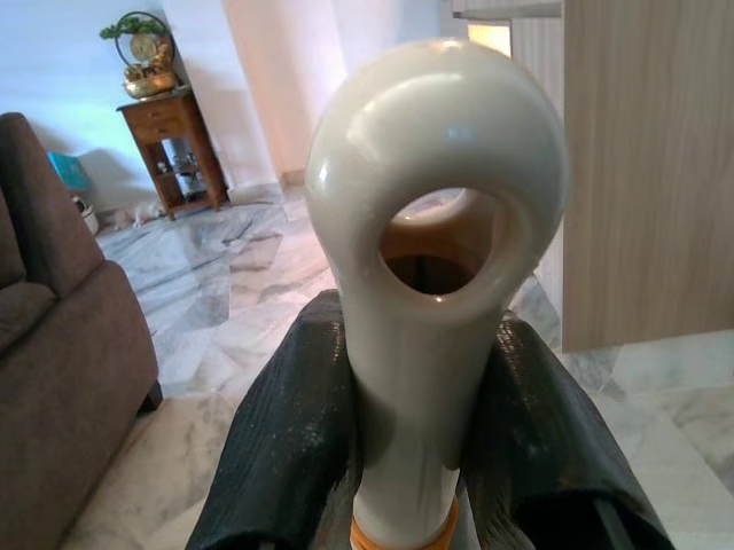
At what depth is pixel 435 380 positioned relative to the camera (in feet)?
0.207

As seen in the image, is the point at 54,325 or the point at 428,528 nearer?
the point at 428,528

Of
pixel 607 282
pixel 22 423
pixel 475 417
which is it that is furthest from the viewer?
pixel 607 282

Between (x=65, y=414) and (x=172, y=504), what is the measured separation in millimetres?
303

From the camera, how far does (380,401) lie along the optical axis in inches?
2.61

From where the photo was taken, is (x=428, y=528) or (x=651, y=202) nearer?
(x=428, y=528)

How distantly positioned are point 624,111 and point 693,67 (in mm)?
128

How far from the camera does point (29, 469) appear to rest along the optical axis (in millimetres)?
839

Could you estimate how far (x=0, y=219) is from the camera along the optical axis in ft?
2.940

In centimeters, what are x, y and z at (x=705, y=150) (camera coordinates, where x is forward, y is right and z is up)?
(91.0, 64.7, 23.9)

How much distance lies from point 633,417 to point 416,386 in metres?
1.093

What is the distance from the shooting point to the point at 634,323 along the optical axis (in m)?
1.126

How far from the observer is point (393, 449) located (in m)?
0.073

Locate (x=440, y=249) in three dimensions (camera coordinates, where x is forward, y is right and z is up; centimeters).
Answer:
(6.7, 1.0, 0.3)

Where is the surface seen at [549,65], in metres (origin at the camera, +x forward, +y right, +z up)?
(0.952, 0.360, 0.423)

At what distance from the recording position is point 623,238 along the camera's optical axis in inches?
39.78

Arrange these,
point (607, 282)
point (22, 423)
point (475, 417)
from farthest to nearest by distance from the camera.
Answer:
1. point (607, 282)
2. point (22, 423)
3. point (475, 417)

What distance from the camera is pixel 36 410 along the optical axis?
861 mm

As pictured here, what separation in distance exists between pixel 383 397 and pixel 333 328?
13mm

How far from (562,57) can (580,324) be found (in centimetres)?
61.0

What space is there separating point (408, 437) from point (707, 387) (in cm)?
118.6

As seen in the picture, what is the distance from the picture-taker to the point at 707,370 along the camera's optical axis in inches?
40.85
